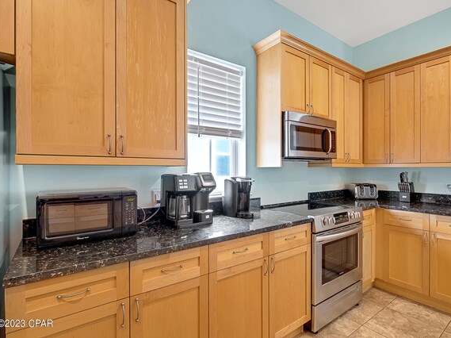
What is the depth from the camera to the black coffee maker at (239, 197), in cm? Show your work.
Edge pixels: (238, 176), (238, 217)
Real size parallel to the image plane ≈ 33.5 cm
Size in the image = 217 - 176 = 41 px
Focal length ≈ 250 px
Distance = focal length * real size / size in the image = 250 * 33.5 / 41 = 204.3 cm
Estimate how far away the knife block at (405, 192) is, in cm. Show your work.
Edge pixels: (405, 181), (405, 202)
Real size parallel to the image plane ≈ 24.7 cm
Size in the image = 202 - 181 = 21 px
Distance = focal length * real size / size in the image = 250 * 24.7 / 21 = 294.0 cm
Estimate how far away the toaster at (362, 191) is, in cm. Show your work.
Edge pixels: (347, 188), (377, 188)
Real size parallel to the image plane ≈ 38.8 cm
Size in the image = 377 - 347 = 30 px
Distance = focal length * real size / size in the image = 250 * 38.8 / 30 = 323.3 cm
